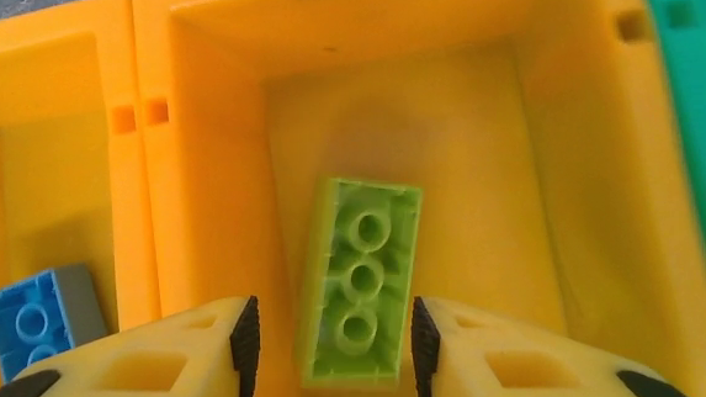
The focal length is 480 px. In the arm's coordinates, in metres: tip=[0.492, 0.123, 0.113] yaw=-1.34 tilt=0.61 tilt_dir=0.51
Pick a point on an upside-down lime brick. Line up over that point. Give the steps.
Upside-down lime brick: at (360, 279)
Spot straight below the gripper: (372, 272)
Gap right in the image ≈ -0.005 m
Gap up in the image ≈ -0.002 m
Image right, in the arm's axes = (cos(yaw), sin(yaw)) = (cos(-1.34), sin(-1.34)) = (0.229, -0.973)
Image up, in the arm's axes = (-sin(yaw), cos(yaw)) = (0.973, 0.229)
Move = gap right · image right + gap up · image up = -0.005 · (0.229, -0.973) + (-0.002) · (0.973, 0.229) = (-0.003, 0.004) m
New position = tip + move = (0.492, 0.123) + (-0.003, 0.004) = (0.489, 0.127) m
Distance to move = √((-0.003)² + 0.004²) = 0.005 m
Lined up already (within 0.02 m)? 0.005 < 0.02, so yes
